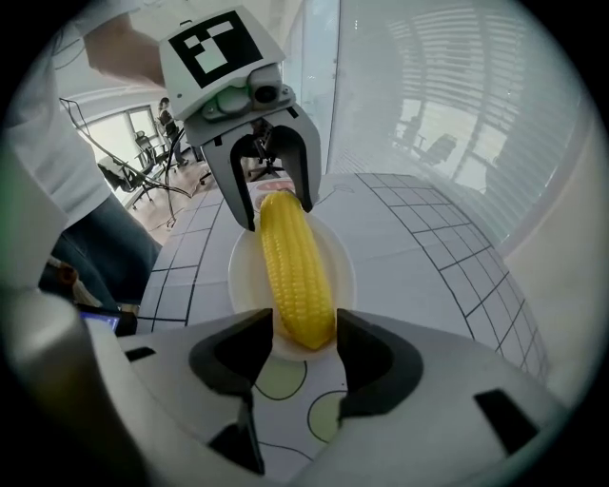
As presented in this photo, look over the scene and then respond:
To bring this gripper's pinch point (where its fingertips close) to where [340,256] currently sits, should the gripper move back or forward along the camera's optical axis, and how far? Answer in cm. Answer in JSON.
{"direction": "forward", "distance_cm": 4.4}

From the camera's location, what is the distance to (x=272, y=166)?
5.726 feet

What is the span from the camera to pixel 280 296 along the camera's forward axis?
0.328 ft

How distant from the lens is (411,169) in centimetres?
37.6

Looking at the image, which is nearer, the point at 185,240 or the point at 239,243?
the point at 239,243

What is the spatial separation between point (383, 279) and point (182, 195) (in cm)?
253.6

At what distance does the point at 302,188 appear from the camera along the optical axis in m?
0.147

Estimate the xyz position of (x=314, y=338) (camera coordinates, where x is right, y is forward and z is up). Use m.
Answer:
(0.007, 0.091, -0.070)

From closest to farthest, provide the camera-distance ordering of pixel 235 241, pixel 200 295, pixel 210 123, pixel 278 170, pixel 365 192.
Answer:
1. pixel 210 123
2. pixel 200 295
3. pixel 235 241
4. pixel 365 192
5. pixel 278 170

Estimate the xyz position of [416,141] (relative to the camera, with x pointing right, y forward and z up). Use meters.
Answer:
(0.348, 0.322, 0.310)

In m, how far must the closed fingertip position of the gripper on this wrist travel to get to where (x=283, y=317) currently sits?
0.013

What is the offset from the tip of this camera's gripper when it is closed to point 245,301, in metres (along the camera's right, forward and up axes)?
(-0.046, 0.011, -0.002)

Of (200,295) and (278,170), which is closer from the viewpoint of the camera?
(200,295)

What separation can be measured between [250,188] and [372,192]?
251 millimetres

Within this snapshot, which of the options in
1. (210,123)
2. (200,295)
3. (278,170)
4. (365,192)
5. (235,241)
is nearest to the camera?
(210,123)

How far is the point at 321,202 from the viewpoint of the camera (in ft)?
0.793

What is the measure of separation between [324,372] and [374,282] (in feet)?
0.326

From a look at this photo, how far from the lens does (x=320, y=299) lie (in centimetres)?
9.8

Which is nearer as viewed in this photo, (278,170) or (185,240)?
(185,240)

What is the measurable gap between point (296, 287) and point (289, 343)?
56mm

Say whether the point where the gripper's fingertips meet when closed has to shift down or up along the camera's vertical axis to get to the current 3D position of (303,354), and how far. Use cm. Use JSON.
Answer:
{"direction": "down", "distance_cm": 3.3}

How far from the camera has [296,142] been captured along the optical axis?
12.8 centimetres

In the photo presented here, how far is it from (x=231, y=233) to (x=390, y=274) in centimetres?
21.3

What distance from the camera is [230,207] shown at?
0.127m

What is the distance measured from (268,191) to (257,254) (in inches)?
6.34

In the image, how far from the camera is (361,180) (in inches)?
11.86

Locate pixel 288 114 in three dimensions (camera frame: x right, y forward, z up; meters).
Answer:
(-0.015, 0.110, 0.121)
